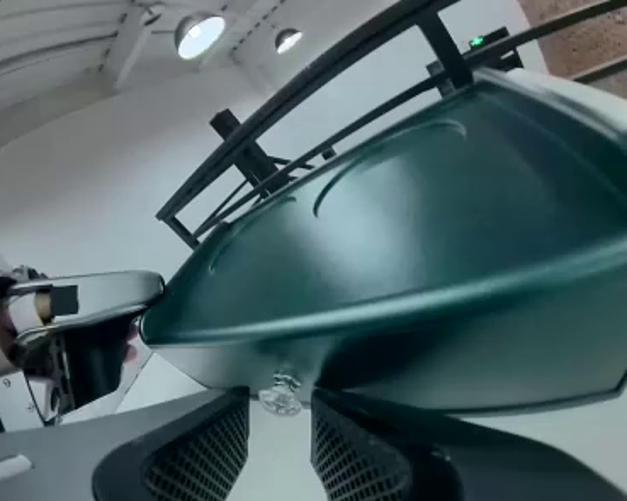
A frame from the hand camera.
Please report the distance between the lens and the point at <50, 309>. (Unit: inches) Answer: 4.2 inches.
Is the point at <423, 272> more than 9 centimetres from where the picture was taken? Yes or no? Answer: No.
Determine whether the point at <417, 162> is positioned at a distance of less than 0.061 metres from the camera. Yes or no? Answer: No.
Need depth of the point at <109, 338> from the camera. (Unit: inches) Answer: 6.2 inches.
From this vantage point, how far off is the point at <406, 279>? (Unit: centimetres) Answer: 6.8 centimetres.
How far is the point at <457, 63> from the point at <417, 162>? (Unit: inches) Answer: 31.6 inches.
